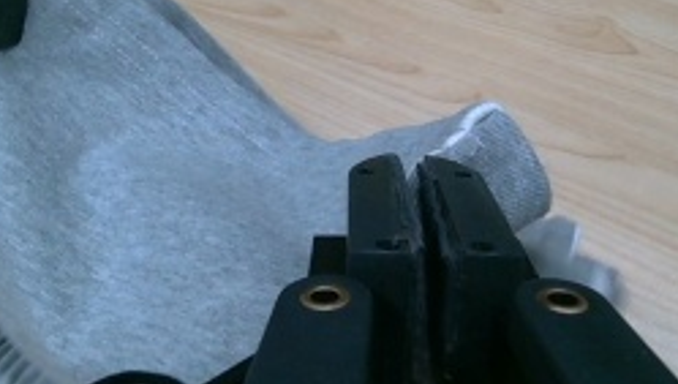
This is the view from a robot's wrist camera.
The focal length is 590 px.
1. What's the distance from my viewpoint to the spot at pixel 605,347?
6.2 centimeters.
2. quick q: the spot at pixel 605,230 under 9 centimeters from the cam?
No.
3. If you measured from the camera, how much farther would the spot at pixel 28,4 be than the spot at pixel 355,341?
11.9 centimeters.
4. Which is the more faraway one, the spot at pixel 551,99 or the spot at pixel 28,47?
The spot at pixel 551,99.
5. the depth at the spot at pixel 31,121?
17.8 centimeters.
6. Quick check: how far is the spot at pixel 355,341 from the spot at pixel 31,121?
15.3 centimeters.
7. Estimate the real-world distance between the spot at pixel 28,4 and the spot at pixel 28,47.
1.3 centimeters.
